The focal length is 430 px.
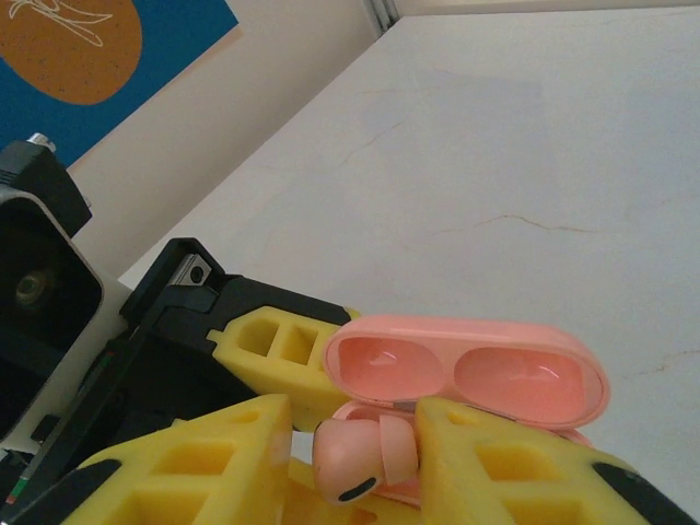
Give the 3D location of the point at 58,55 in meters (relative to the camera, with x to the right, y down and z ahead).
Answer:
(-0.346, -0.248, 0.508)

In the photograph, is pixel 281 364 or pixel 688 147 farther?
pixel 688 147

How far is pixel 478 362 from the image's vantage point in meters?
0.091

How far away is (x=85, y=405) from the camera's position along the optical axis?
0.110m

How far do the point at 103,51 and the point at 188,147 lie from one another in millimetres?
157

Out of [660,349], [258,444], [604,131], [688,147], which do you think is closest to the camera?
[258,444]

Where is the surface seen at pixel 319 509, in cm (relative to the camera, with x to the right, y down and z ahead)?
(-0.6, 5.6, 9.7)

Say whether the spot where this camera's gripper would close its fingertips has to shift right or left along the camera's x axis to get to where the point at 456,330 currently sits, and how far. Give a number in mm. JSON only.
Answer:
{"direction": "right", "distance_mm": 21}

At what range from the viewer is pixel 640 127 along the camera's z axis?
35.0 cm

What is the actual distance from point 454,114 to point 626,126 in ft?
0.562

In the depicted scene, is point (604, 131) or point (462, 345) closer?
point (462, 345)

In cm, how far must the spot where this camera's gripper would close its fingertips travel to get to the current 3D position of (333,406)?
2.2

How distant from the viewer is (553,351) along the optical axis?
0.259 feet

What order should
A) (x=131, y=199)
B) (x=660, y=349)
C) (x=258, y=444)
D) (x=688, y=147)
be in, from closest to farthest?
1. (x=258, y=444)
2. (x=660, y=349)
3. (x=688, y=147)
4. (x=131, y=199)

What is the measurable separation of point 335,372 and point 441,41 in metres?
0.603

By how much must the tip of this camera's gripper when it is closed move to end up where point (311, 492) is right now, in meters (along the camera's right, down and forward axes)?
(-0.010, 0.019, 0.004)

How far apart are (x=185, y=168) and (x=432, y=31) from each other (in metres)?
0.418

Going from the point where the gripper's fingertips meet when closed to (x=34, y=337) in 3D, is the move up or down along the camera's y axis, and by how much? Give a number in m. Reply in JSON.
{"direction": "up", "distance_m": 0.018}

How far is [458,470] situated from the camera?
6.3 cm

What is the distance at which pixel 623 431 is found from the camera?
23.2 centimetres

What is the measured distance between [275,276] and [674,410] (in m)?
0.334

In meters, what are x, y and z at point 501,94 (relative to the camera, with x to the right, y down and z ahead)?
(0.165, -0.180, 0.458)

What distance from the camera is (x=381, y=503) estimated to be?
0.100 m

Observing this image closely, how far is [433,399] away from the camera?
0.087 meters

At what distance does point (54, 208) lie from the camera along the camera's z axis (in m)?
0.098

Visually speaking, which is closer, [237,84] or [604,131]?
[604,131]

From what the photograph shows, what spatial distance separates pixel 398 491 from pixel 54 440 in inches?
3.40
